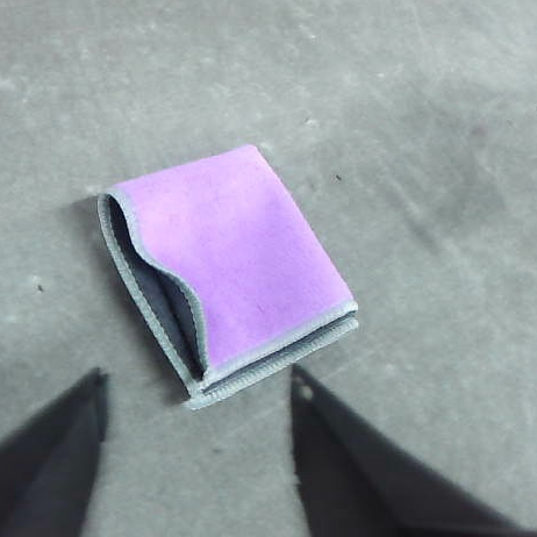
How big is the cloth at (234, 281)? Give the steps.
Real span: about 13.2 cm
Opposite edges: (174, 167), (280, 367)
Span in the image = sqrt((280 - 174)^2 + (367 - 167)^2) = 226 px
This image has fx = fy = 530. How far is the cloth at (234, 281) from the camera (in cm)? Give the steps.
Depth = focal length * real span / span in the image = 530 * 13.2 / 226 = 31.0 cm
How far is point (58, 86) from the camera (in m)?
0.343
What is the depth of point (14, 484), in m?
0.078
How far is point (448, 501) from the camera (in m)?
0.075
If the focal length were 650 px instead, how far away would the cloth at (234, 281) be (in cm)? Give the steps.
Depth = focal length * real span / span in the image = 650 * 13.2 / 226 = 38.0 cm
